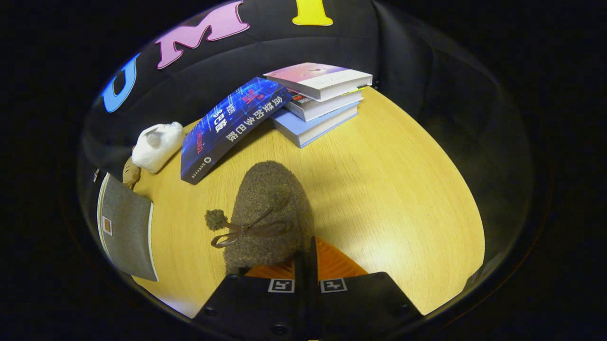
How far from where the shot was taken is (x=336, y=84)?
0.222 m

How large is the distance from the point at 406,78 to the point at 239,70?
69.0 centimetres

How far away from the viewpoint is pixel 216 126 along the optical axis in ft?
0.809

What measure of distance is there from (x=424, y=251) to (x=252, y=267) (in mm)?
198

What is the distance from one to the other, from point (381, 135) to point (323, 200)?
185 millimetres

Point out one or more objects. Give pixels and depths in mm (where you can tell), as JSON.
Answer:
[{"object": "grey fabric storage box", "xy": [125, 227]}, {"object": "white plush toy", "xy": [156, 144]}, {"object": "blue book", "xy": [232, 128], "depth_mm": 230}, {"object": "wooden table", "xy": [393, 199], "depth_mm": 187}, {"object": "fuzzy brown shoe", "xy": [270, 203], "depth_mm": 140}]

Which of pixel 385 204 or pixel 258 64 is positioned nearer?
pixel 385 204

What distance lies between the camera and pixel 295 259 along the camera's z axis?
0.102m

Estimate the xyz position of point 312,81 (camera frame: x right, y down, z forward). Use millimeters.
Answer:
(9, -204, 237)

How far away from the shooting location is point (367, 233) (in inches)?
6.58

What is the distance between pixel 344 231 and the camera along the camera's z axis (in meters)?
0.175

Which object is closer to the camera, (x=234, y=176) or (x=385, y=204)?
(x=385, y=204)

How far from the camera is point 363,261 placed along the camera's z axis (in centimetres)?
14.8

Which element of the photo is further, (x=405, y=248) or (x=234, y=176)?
(x=234, y=176)

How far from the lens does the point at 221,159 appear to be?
0.958 feet

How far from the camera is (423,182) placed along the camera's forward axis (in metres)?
0.191

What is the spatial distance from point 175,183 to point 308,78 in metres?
0.404

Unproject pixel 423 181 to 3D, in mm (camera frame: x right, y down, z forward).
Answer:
(180, 8, 192)
